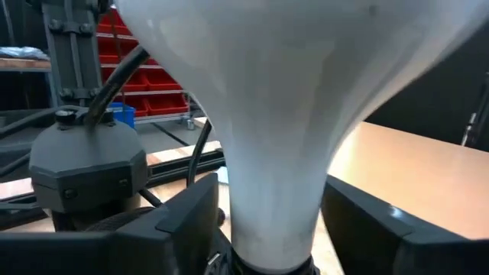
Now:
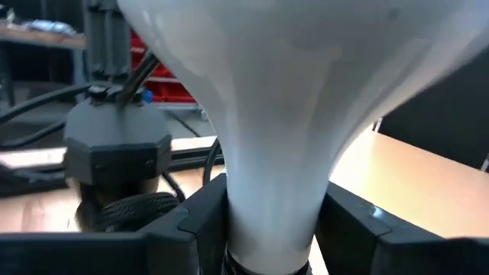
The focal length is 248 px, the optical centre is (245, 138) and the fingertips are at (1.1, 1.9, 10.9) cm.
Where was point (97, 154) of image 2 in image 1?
[66, 179]
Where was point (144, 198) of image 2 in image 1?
[124, 216]
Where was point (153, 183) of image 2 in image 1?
[135, 201]
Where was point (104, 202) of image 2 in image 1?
[81, 227]
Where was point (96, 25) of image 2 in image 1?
[60, 48]
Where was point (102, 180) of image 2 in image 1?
[74, 206]
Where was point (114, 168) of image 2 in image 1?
[86, 191]
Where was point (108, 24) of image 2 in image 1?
[75, 46]
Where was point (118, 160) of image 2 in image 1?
[90, 182]
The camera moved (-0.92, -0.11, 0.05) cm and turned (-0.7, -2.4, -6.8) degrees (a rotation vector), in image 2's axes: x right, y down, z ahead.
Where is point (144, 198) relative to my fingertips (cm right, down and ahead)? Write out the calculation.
Match in image 1: (124, 216)
Lens distortion: small
Without the rotation = (124, 216) rotated by (0.7, 2.4, 6.8) degrees = (129, 197)
Shift in x = 129 − 144 = -15 px
Pixels from centre = 129 − 245 = -116 px
Depth = (focal length × move right − pixels from centre × move ahead) ÷ shift = (248 × (-0.92) − (-116) × 0.05) ÷ (-15) = (-228.16 − (-5.8)) ÷ (-15) = -222.36 ÷ (-15) = 14.8 cm
Right of the camera = (x − centre x) × depth ÷ focal length = (144 − 245) × 14.8 ÷ 248 = -6.0 cm
Down from the camera = (y − centre y) × depth ÷ focal length = (198 − 138) × 14.8 ÷ 248 = 3.6 cm
From the fingertips = (right, down, depth) − fingertips = (-6.0, 3.6, 14.8) − (1.1, 1.9, 10.9) = (-7.1, 1.7, 3.9) cm
Would the fingertips close on that exact spot? no
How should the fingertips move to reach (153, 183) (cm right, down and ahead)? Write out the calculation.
Match in image 1: (135, 201)
Lens distortion: small
Without the rotation = (135, 201) rotated by (0.7, 2.4, 6.8) degrees = (141, 184)
Shift in x = 141 − 153 = -12 px
Pixels from centre = 141 − 245 = -104 px
Depth = (focal length × move right − pixels from centre × move ahead) ÷ shift = (248 × (-0.92) − (-104) × 0.05) ÷ (-12) = (-228.16 − (-5.2)) ÷ (-12) = -222.96 ÷ (-12) = 18.6 cm
Right of the camera = (x − centre x) × depth ÷ focal length = (153 − 245) × 18.6 ÷ 248 = -6.9 cm
Down from the camera = (y − centre y) × depth ÷ focal length = (183 − 138) × 18.6 ÷ 248 = 3.4 cm
From the fingertips = (right, down, depth) − fingertips = (-6.9, 3.4, 18.6) − (1.1, 1.9, 10.9) = (-8.0, 1.5, 7.7) cm
Would the fingertips close on that exact spot? no
